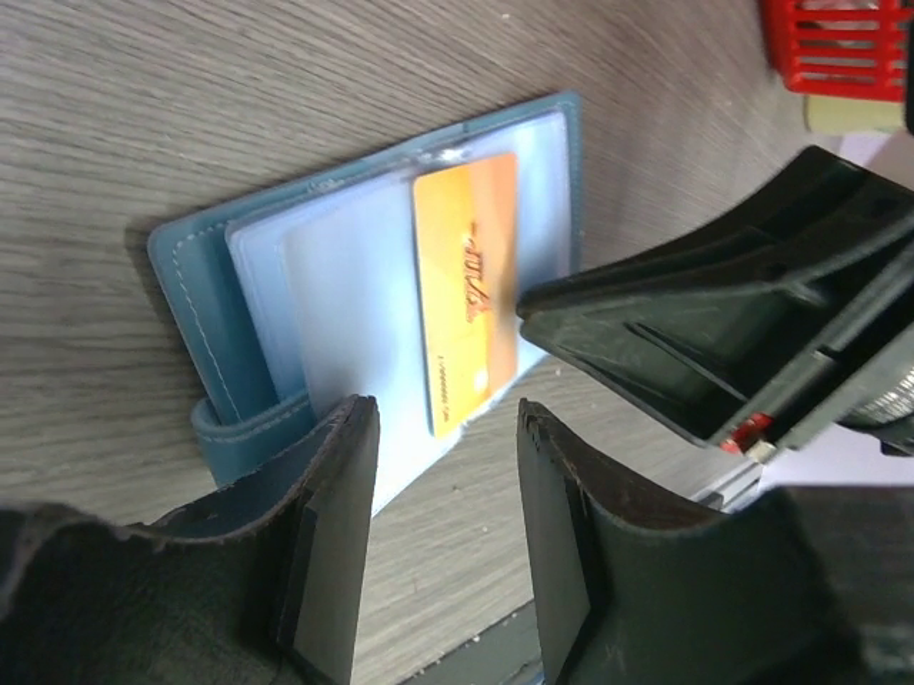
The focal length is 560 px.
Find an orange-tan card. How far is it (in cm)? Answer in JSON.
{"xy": [464, 203], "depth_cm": 16.9}
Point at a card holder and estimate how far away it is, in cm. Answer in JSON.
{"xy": [246, 424], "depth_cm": 13.2}
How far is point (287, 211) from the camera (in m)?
0.128
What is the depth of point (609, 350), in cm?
19.5
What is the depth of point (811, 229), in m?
0.173
